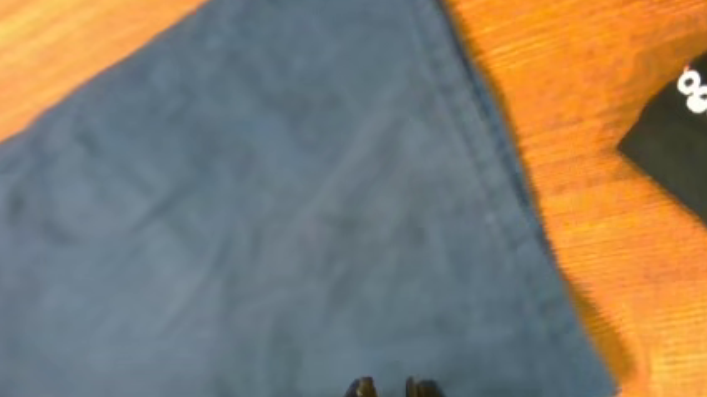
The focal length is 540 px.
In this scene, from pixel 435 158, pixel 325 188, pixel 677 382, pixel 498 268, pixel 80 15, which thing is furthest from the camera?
pixel 80 15

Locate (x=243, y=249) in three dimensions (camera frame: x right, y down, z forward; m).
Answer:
(-0.054, 0.026, 0.278)

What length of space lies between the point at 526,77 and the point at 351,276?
0.117m

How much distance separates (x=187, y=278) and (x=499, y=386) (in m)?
0.170

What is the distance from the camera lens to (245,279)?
27.4cm

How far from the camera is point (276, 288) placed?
0.265 m

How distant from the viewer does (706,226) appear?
0.183 meters

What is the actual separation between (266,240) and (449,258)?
0.095 m

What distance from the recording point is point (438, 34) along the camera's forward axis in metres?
0.245

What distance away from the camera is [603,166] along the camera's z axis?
0.668 ft

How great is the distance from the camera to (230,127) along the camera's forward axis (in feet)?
0.964

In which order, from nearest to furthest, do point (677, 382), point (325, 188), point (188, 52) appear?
point (677, 382) < point (325, 188) < point (188, 52)

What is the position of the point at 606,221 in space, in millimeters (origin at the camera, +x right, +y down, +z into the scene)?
(98, 9, 200)

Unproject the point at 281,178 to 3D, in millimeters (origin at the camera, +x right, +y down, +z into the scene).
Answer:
(-35, -10, 273)

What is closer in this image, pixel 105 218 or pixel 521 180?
pixel 521 180

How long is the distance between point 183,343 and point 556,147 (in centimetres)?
20.8

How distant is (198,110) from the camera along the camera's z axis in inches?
12.04

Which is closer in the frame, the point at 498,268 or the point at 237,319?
the point at 498,268

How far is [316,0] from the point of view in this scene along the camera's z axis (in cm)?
28.0

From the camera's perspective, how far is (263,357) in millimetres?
262

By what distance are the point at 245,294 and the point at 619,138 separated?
0.186 m

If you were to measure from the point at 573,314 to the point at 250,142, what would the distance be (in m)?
0.178

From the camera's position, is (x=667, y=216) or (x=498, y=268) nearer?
(x=667, y=216)
